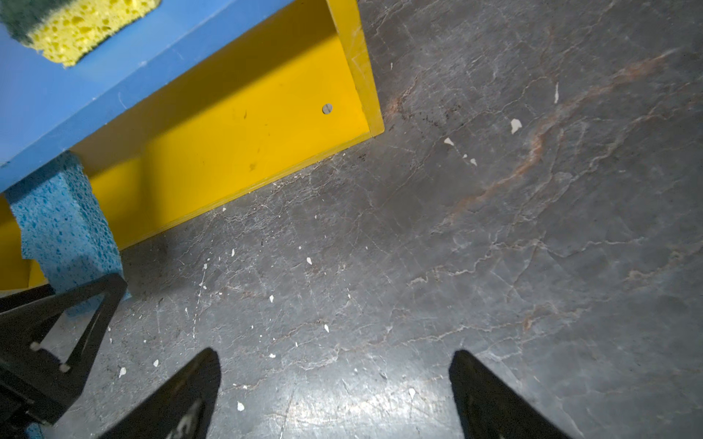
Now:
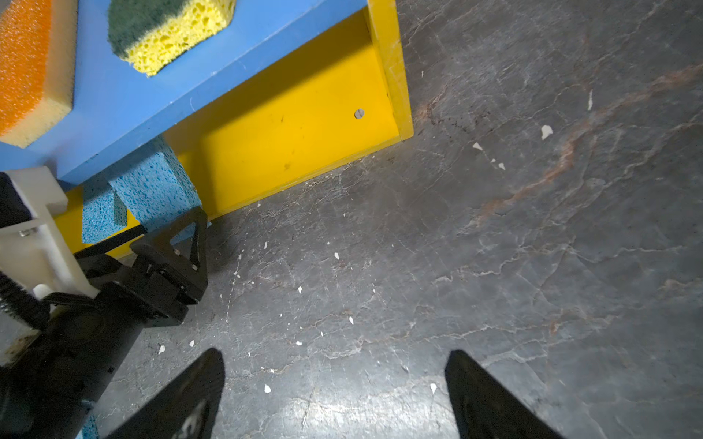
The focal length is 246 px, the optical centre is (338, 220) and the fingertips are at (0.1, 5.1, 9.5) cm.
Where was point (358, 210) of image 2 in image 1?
[330, 211]
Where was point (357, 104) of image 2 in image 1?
[324, 98]
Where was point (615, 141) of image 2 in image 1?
[581, 134]
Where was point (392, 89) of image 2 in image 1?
[358, 82]
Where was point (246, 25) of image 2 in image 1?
[178, 5]
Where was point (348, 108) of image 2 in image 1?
[314, 103]
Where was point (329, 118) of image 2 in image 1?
[295, 114]
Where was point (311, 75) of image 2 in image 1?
[274, 67]
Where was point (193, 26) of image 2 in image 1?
[112, 5]
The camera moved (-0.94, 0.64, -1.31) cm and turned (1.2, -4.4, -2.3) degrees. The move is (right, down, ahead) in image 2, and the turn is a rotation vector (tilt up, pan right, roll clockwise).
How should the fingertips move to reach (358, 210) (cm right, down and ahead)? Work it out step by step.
Same point in image 1: (330, 211)
Lens distortion: small
Corrected for the turn = (330, 211) rotated by (-1.2, 4.4, 2.3) degrees = (349, 216)
Shift in x = 349 − 358 = -9 px, too small to triangulate
Estimated depth ≈ 23.9 cm
Right of the camera = (x − centre x) × depth ÷ focal length = (358 − 338) × 23.9 ÷ 246 = 1.9 cm
Down from the camera = (y − centre y) × depth ÷ focal length = (210 − 220) × 23.9 ÷ 246 = -1.0 cm
Offset = (right, down, depth) − fingertips = (1.9, -1.0, 23.9) − (0.1, 5.1, 9.5) = (1.8, -6.1, 14.4) cm
Would the fingertips close on that exact spot? no
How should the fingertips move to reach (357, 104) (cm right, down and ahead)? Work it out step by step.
Same point in image 1: (324, 98)
Lens distortion: small
Corrected for the turn = (324, 98) rotated by (-1.2, 4.4, 2.3) degrees = (348, 104)
Shift in x = 348 − 357 = -9 px, too small to triangulate
Estimated depth ≈ 24.3 cm
Right of the camera ≈ 1.9 cm
Down from the camera ≈ -10.7 cm
Offset = (right, down, depth) − fingertips = (1.9, -10.7, 24.3) − (0.1, 5.1, 9.5) = (1.8, -15.8, 14.8) cm
Would the fingertips close on that exact spot? no
